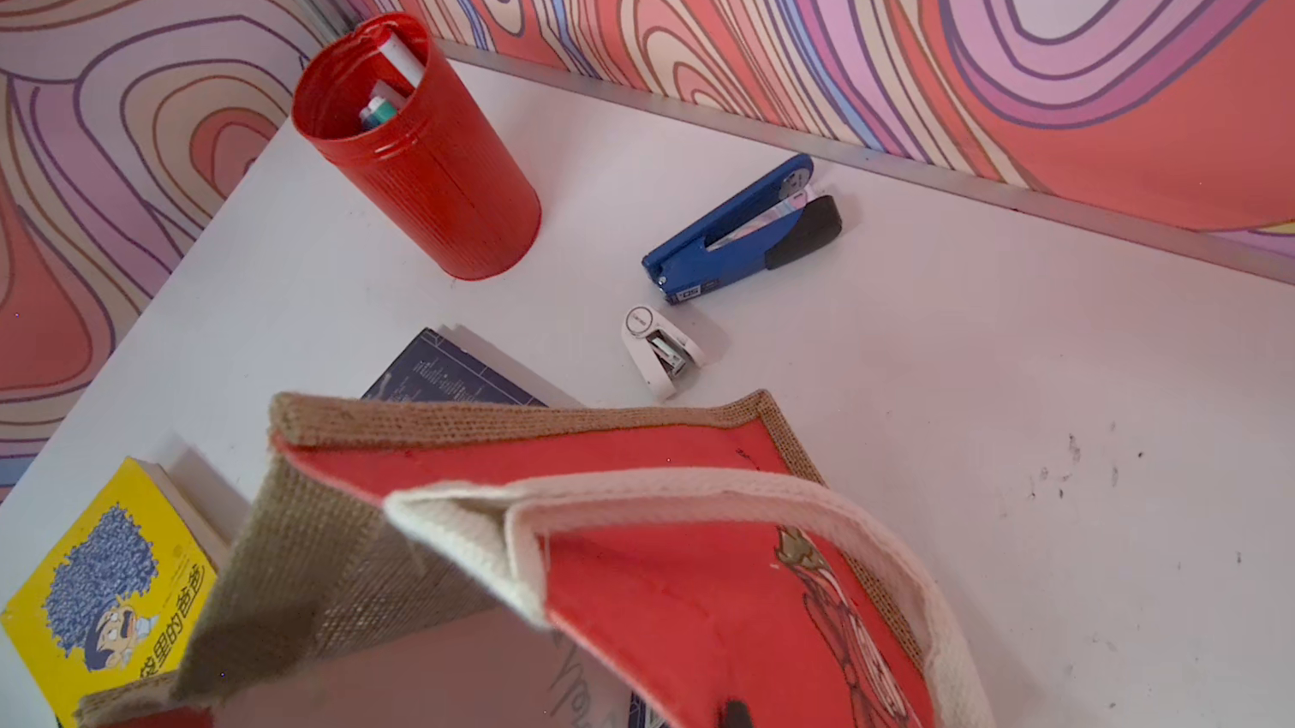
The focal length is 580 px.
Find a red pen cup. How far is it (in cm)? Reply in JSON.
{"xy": [432, 167], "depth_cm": 40.8}
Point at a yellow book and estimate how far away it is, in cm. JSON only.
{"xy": [100, 617], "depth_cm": 42.4}
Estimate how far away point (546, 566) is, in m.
0.10
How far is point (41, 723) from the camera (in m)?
0.44
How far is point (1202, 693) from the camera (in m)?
0.32
